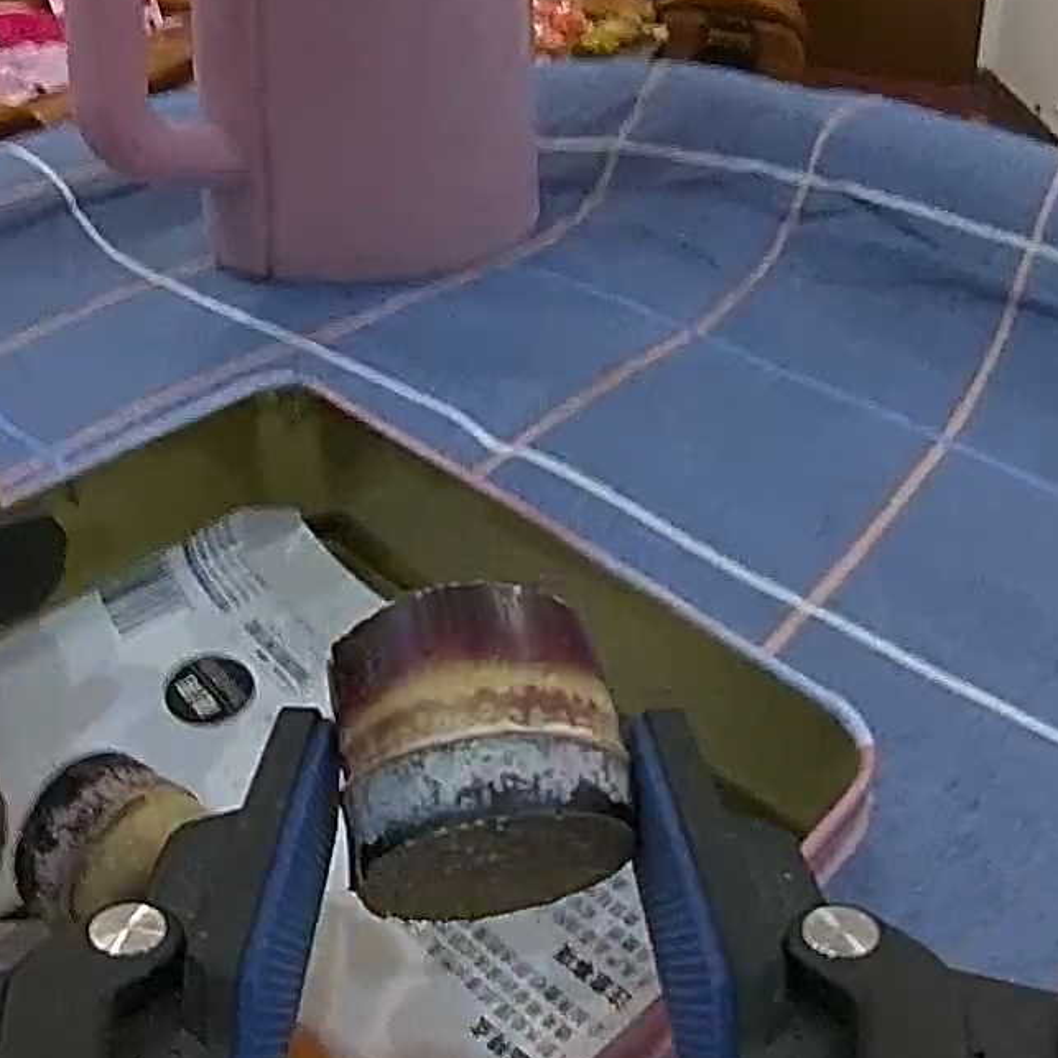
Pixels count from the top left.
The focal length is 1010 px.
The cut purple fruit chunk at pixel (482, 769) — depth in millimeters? 102
